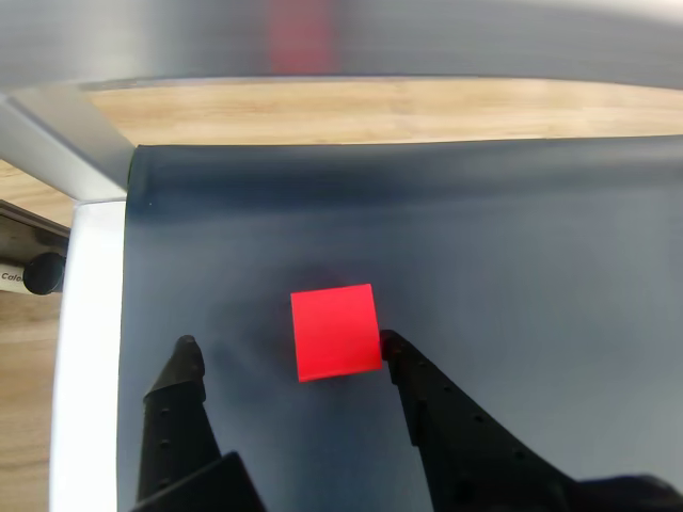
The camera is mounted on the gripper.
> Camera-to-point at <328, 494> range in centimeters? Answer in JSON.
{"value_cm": 12.9}
